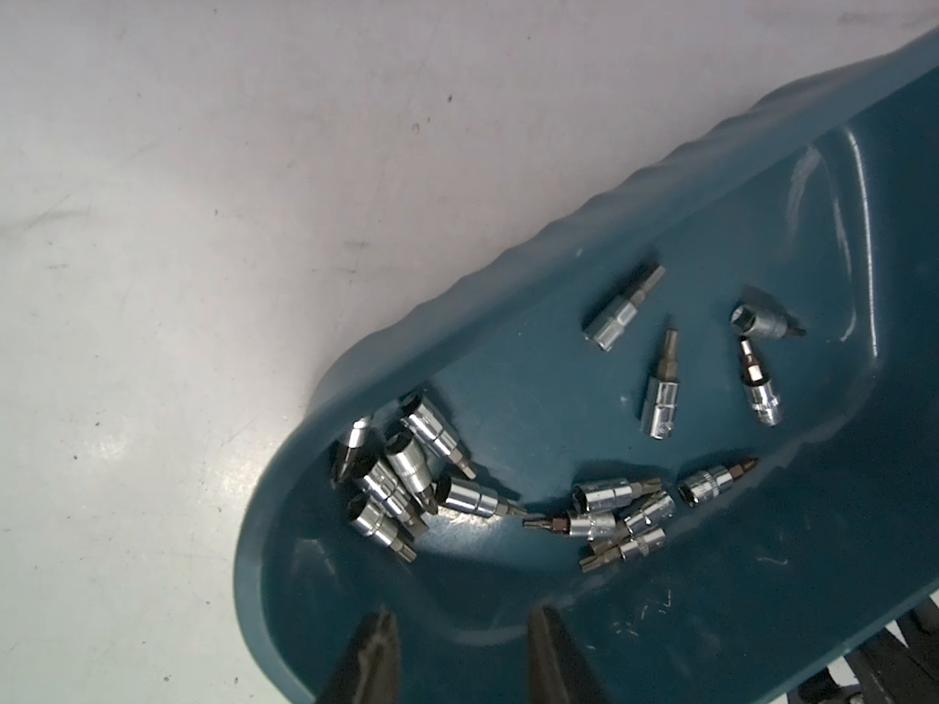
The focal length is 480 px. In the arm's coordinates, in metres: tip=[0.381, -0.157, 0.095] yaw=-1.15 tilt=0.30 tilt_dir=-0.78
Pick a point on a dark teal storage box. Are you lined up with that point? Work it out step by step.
Dark teal storage box: at (899, 195)
Where the gripper would land: (375, 436)
Gap right in the image ≈ 0.184 m
Gap up in the image ≈ 0.070 m
Image right, in the arm's axes = (cos(yaw), sin(yaw)) = (cos(-1.15), sin(-1.15)) = (0.408, -0.913)
Image up, in the arm's axes = (-sin(yaw), cos(yaw)) = (0.913, 0.408)
Move = gap right × image right + gap up × image up = 0.184 × (0.408, -0.913) + 0.070 × (0.913, 0.408) = (0.139, -0.139) m
New position = tip + move = (0.381, -0.157) + (0.139, -0.139) = (0.520, -0.296) m
Length of the move = √(0.139² + (-0.139)²) = 0.197 m
Lined up (within 0.02 m)? 0.197 ≥ 0.02, so no
